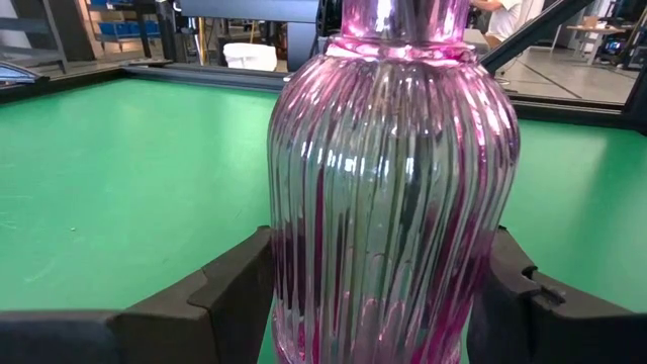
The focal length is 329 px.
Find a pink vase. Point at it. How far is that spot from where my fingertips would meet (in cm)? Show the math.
Where the fingertips would meet: pixel (357, 242), depth ≈ 11.0 cm
Pink vase: pixel (388, 191), depth ≈ 6.8 cm
Forward = object depth - fingertip depth = 6.8 - 11.0 = -4.2 cm
Right of the fingertips ≈ 0.3 cm
Down from the fingertips ≈ -1.8 cm
Distance = √(forward² + right² + down²) = √((-4.2)² + 0.3² + (-1.8)²) = 4.6 cm
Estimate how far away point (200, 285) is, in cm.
6.6
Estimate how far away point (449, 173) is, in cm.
6.7
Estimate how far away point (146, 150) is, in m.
0.278
